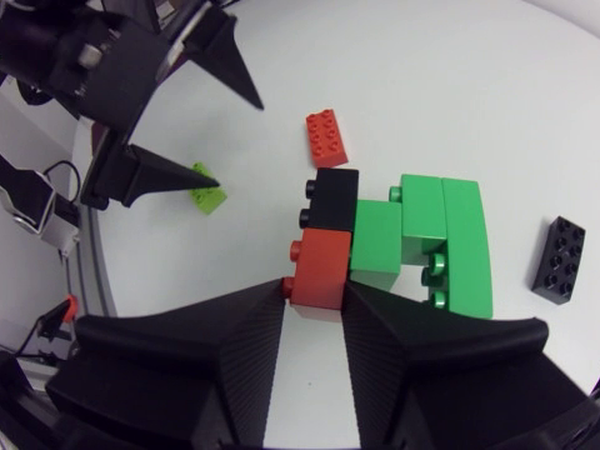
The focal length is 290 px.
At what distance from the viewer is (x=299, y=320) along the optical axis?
223 millimetres

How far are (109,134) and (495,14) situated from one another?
0.56m

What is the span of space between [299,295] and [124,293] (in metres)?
0.32

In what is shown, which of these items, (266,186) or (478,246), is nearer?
(478,246)

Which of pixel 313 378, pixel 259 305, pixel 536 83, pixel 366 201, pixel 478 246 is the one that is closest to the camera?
pixel 259 305

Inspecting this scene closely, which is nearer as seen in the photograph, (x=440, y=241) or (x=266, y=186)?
(x=440, y=241)

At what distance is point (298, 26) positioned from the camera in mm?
445

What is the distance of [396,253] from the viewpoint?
0.337 ft

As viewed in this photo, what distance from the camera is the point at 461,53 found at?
28.0 centimetres

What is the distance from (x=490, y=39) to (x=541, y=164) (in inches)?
9.05

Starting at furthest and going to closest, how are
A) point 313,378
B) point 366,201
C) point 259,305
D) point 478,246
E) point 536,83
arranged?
point 536,83
point 313,378
point 366,201
point 478,246
point 259,305

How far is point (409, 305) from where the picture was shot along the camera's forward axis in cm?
6.8

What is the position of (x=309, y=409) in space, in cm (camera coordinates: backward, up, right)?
(-18.9, -14.4, 0.5)

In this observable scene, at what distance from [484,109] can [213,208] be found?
0.32 m

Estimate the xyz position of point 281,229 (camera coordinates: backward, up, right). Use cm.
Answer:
(-26.6, -0.4, -1.7)

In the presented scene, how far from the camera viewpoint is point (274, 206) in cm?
28.0

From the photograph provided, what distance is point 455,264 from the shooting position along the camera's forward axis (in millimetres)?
94

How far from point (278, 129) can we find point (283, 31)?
0.28 metres

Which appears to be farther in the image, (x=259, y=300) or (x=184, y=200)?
(x=184, y=200)

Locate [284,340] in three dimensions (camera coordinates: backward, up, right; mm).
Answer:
(-220, -95, -14)

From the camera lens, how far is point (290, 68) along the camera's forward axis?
14.99 inches

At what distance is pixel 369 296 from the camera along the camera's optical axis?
7.9 cm

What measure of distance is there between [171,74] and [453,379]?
28.85 inches
